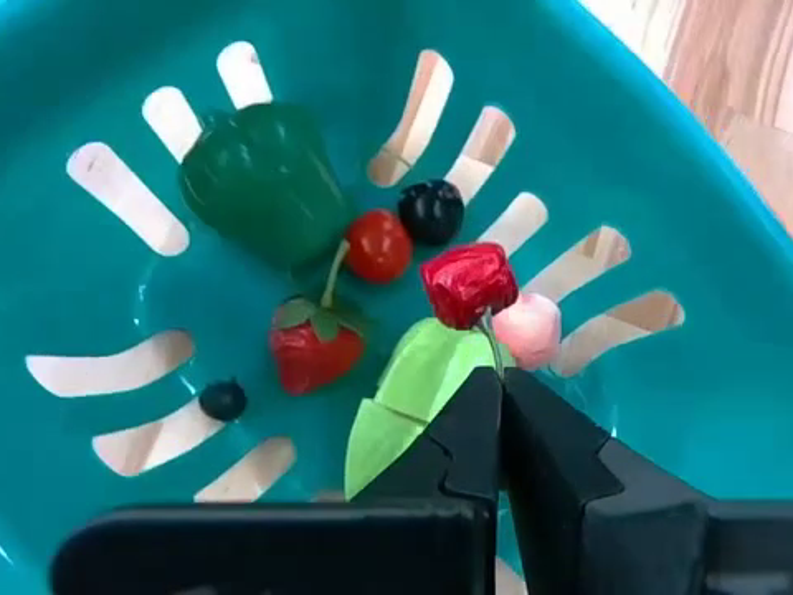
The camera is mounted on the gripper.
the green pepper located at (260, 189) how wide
About 44 mm.
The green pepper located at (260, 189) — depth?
Estimated at 165 mm.
